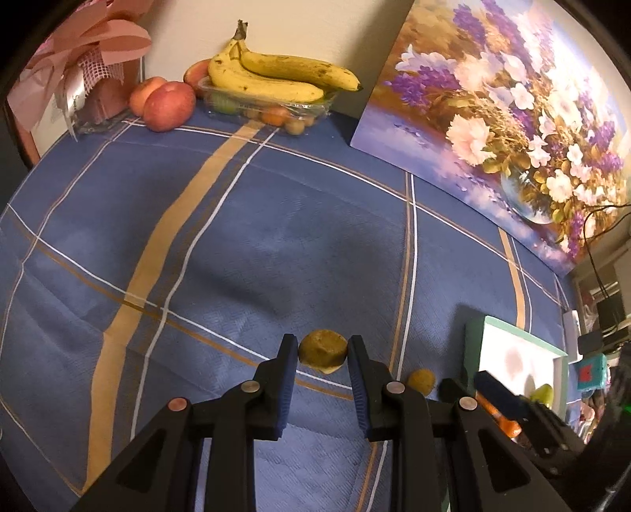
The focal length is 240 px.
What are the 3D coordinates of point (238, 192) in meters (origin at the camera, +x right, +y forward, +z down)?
(-0.079, 0.217, -0.083)

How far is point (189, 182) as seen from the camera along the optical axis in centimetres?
20.9

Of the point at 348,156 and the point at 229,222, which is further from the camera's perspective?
the point at 348,156

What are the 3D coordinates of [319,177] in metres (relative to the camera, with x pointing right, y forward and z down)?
(0.000, 0.253, -0.111)

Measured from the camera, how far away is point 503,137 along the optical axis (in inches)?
8.70

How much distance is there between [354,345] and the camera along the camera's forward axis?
0.334 feet

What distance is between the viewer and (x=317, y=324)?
0.188 meters

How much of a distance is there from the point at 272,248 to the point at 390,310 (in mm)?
118

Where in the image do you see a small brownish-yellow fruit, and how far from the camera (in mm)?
(323, 350), 110 mm

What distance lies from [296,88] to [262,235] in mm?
201

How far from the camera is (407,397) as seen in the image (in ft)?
0.220

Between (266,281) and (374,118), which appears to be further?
(374,118)

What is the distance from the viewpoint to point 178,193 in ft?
0.658

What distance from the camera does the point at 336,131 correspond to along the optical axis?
12.19 inches

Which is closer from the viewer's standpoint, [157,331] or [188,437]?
[188,437]

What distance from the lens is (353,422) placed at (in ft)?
0.535

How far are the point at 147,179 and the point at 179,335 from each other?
0.176 m

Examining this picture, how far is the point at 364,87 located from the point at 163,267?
0.375 metres
